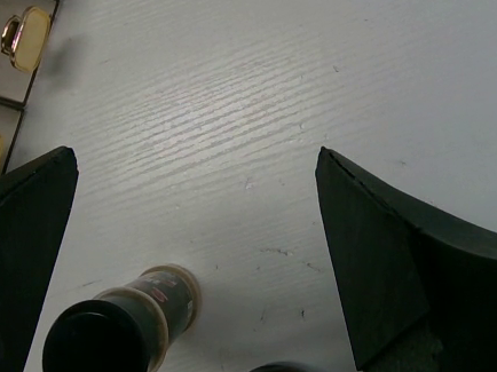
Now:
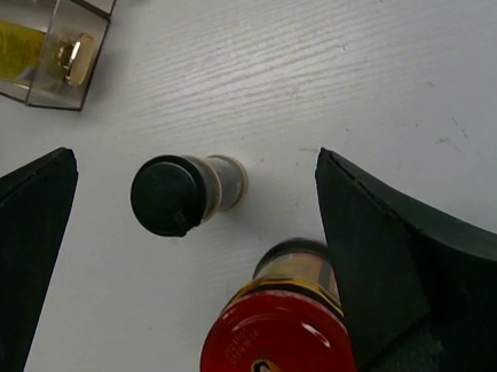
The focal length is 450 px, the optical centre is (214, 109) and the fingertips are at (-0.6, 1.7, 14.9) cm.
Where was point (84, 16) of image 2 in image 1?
out of view
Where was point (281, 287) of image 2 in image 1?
out of view
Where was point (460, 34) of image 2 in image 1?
[427, 104]
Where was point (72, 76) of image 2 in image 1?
out of view
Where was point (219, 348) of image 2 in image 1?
out of view
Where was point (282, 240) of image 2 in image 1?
[251, 369]
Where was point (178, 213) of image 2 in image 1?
out of view
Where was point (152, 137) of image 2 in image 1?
[80, 248]
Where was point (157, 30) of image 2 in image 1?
[82, 116]
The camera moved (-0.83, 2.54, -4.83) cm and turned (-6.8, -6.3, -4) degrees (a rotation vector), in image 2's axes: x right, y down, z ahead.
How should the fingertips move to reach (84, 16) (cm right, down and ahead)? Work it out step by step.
In image 1: out of view, so can't triangulate
Estimated depth: about 32.5 cm
Right of the camera = (x - centre x) * depth / focal length = (84 - 214) * 32.5 / 450 = -9.4 cm
Down from the camera = (y - centre y) * depth / focal length = (16 - 109) * 32.5 / 450 = -6.7 cm
Offset = (right, down, depth) - fingertips = (-9.4, -6.7, 32.5) - (-0.6, 1.7, 14.9) = (-8.8, -8.4, 17.6) cm
Between the fingers? no
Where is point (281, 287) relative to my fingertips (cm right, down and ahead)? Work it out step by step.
In image 1: out of view, so can't triangulate
Estimated depth: about 18.9 cm
Right of the camera = (x - centre x) * depth / focal length = (281 - 214) * 18.9 / 450 = 2.8 cm
Down from the camera = (y - centre y) * depth / focal length = (287 - 109) * 18.9 / 450 = 7.5 cm
Offset = (right, down, depth) - fingertips = (2.8, 7.5, 18.9) - (-0.6, 1.7, 14.9) = (3.4, 5.8, 4.0) cm
Between the fingers? no
